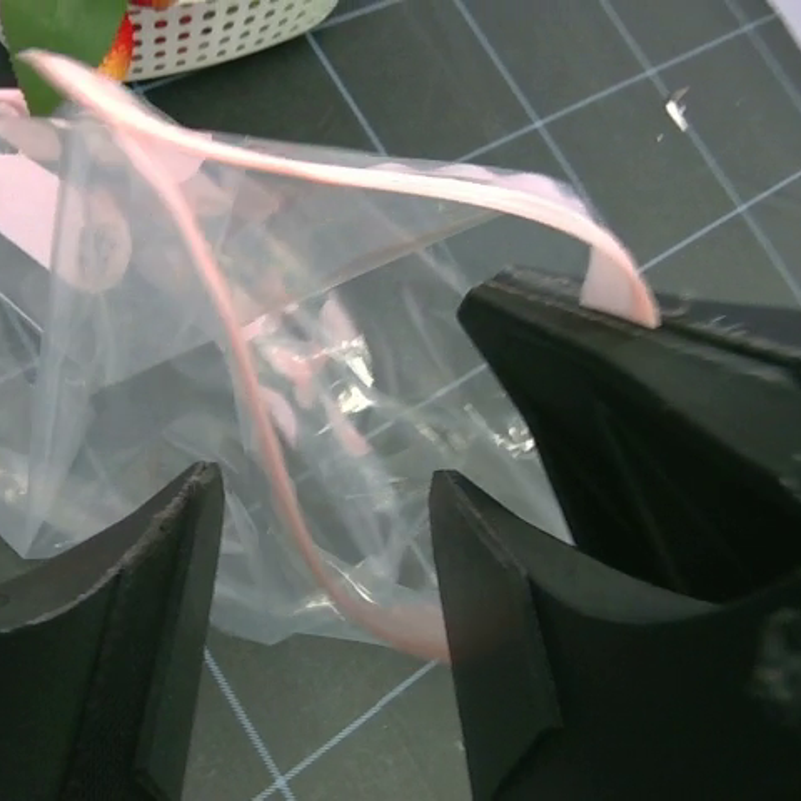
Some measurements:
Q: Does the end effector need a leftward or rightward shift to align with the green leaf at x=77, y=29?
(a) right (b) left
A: (b)
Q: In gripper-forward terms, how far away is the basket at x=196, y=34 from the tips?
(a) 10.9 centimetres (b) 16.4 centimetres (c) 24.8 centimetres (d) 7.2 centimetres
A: (c)
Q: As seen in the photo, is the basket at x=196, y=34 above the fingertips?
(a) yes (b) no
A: (a)
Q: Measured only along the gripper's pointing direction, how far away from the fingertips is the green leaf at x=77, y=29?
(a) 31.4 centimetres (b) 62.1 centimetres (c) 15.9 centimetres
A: (c)
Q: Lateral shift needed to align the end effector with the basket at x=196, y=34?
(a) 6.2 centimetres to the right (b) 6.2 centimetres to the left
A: (b)
